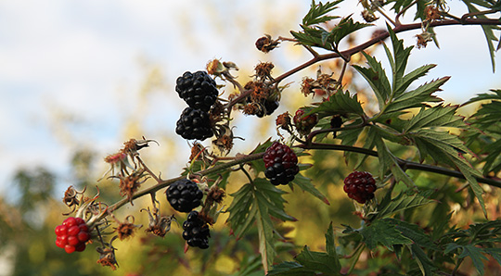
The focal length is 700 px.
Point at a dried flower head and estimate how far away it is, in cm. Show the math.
Pixel: (159, 222)
Opposite edges: (143, 208), (167, 232)
Size in pixels = √((167 - 143)² + (232 - 208)²) = 34 px
Real size ≈ 1.5 cm
Distance = focal length · real size / size in pixels = 700 · 1.5 / 34 = 30.9 cm
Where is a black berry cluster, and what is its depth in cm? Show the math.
Pixel: (197, 105)
Opposite edges: (194, 138), (198, 71)
Size in pixels = √((198 - 194)² + (138 - 71)²) = 67 px
Real size ≈ 3.3 cm
Distance = focal length · real size / size in pixels = 700 · 3.3 / 67 = 34.5 cm
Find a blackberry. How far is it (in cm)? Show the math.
Pixel: (280, 164)
Opposite edges: (276, 142), (284, 184)
Size in pixels = √((284 - 276)² + (184 - 142)²) = 43 px
Real size ≈ 2.1 cm
Distance = focal length · real size / size in pixels = 700 · 2.1 / 43 = 34.2 cm
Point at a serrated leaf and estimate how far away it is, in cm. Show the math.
Pixel: (417, 96)
Opposite edges: (384, 110), (449, 78)
Size in pixels = √((449 - 384)² + (110 - 78)²) = 72 px
Real size ≈ 3.6 cm
Distance = focal length · real size / size in pixels = 700 · 3.6 / 72 = 35.0 cm
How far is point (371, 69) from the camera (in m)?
0.345
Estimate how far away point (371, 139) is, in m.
0.373
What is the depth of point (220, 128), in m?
0.353
